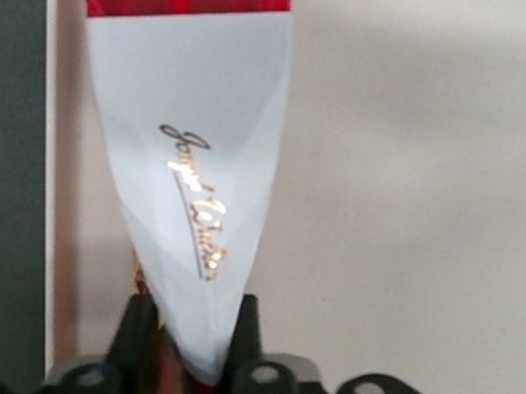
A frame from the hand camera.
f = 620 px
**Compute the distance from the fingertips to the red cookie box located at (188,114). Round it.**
roughly 7cm

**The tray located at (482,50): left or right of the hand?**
right

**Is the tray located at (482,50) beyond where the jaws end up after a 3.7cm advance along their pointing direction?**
yep

